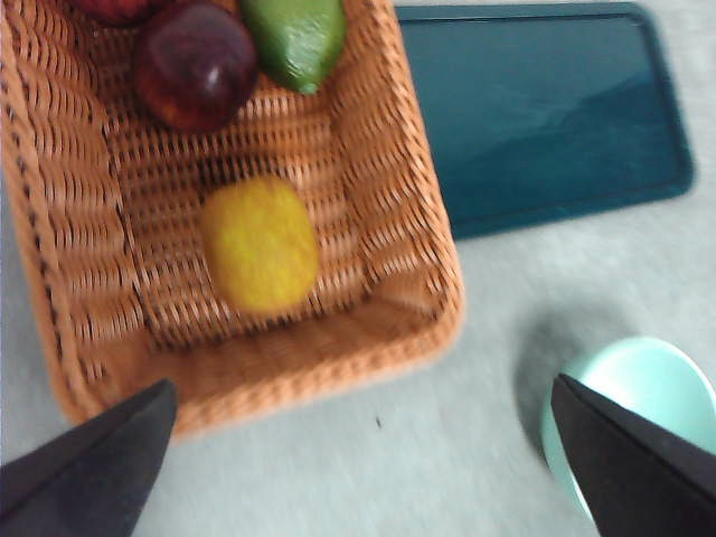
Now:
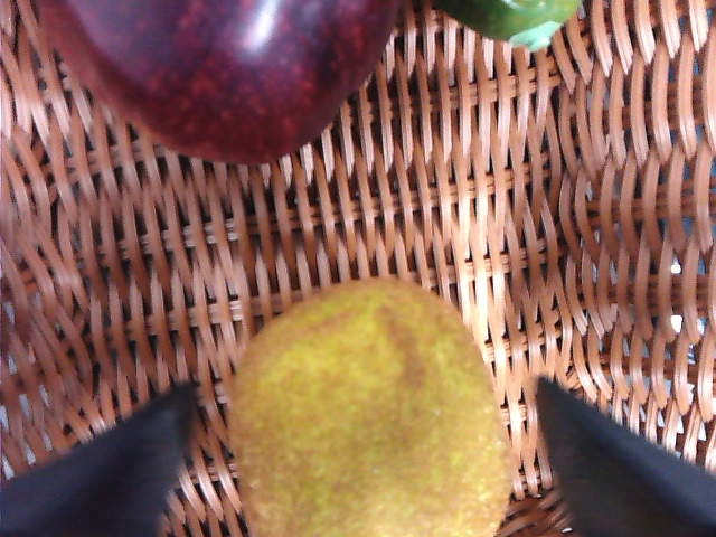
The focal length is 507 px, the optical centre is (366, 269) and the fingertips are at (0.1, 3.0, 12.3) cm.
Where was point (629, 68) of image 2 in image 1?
[359, 104]
